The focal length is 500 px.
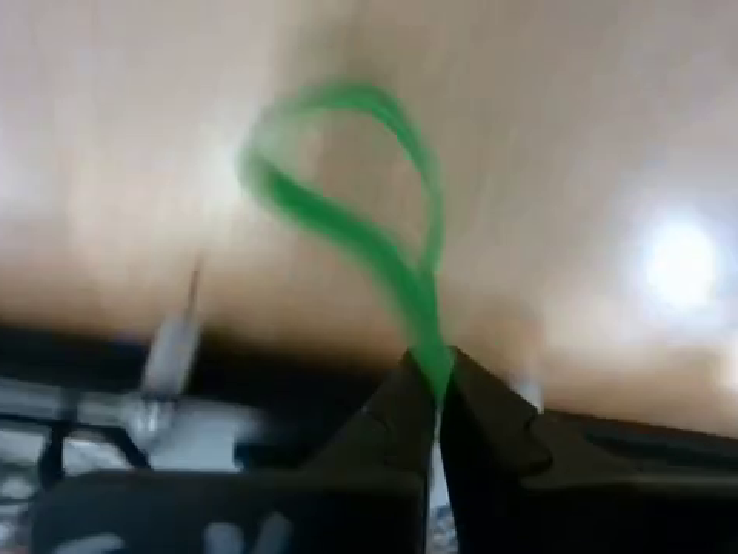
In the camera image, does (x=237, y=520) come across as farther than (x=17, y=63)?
No

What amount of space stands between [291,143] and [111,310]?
0.266 feet

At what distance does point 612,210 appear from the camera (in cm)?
8.1

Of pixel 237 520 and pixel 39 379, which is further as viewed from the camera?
pixel 39 379

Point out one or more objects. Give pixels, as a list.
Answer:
- green rubber band [359,216]

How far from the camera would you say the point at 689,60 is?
0.190ft

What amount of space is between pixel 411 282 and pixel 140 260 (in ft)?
0.190

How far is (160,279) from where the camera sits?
0.369 ft

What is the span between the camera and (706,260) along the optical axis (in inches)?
3.58

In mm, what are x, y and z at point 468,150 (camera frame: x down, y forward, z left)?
(-19, 73, -15)

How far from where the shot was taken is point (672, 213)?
0.081m

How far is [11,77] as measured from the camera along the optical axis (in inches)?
2.70

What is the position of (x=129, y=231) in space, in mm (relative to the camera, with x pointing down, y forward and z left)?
(-9, 97, 47)

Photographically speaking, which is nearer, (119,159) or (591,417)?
(119,159)

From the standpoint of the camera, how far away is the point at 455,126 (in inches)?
2.73

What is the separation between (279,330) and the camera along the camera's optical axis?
5.11 inches

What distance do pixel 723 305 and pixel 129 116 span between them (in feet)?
0.387
